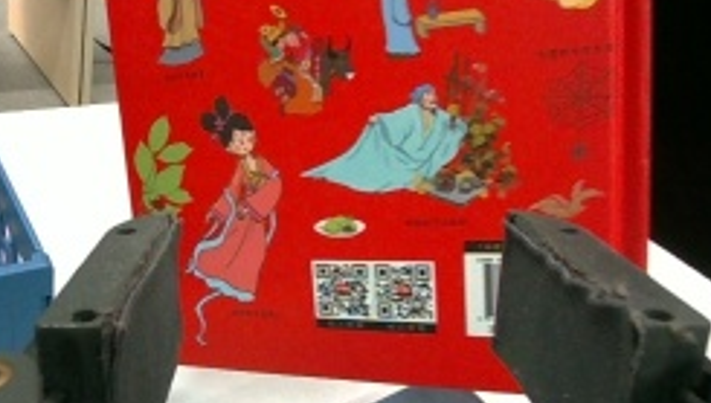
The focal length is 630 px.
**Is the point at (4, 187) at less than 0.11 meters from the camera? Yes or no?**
No

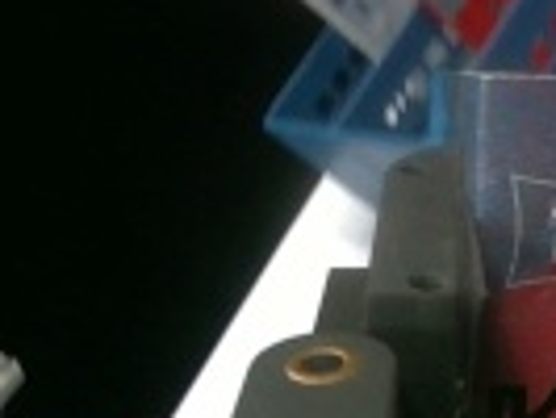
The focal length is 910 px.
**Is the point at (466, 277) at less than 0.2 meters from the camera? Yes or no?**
Yes

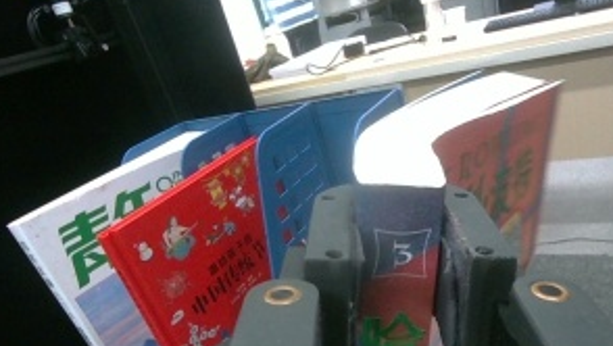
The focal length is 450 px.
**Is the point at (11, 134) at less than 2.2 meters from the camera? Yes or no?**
Yes

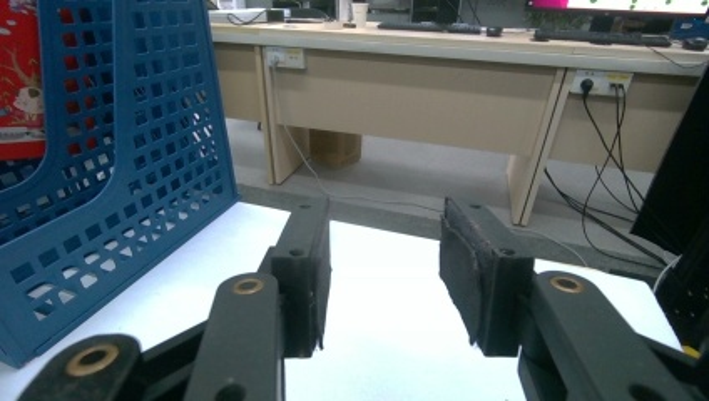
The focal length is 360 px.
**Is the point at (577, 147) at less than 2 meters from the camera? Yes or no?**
Yes

